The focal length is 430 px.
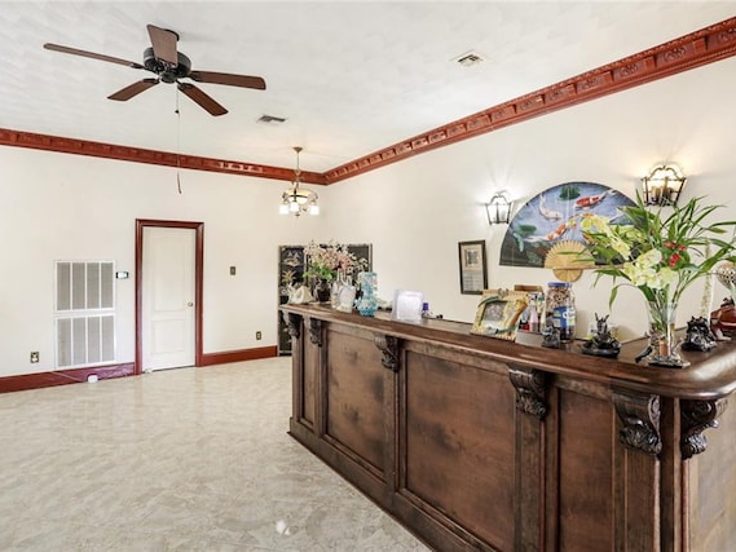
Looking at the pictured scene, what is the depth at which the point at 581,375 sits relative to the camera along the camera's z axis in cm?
141

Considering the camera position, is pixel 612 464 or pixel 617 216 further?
pixel 617 216

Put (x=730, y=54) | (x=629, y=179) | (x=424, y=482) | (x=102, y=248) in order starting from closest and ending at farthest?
1. (x=424, y=482)
2. (x=730, y=54)
3. (x=629, y=179)
4. (x=102, y=248)

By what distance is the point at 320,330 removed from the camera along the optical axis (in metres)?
3.30

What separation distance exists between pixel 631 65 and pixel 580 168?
0.82 m

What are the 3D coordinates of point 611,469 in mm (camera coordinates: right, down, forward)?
(850, 677, 1489)

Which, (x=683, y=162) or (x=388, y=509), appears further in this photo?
(x=683, y=162)

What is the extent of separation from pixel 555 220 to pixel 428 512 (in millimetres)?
2680

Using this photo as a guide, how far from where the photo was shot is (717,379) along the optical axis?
1210mm

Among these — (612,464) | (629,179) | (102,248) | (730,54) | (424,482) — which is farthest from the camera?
(102,248)

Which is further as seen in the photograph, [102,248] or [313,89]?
[102,248]

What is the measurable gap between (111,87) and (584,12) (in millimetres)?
3773

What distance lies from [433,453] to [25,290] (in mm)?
5326

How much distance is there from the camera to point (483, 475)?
2003mm

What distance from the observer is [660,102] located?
313cm

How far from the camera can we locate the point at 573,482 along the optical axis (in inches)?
63.6

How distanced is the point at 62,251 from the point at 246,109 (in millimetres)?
3044

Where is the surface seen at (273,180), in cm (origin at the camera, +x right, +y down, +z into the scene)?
(-148, -151, 692)

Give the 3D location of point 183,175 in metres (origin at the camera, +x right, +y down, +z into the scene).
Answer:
(-2.59, -1.42, 6.18)

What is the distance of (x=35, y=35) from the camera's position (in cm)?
300

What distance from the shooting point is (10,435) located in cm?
389

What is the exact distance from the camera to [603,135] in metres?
3.48

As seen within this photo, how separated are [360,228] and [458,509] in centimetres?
485
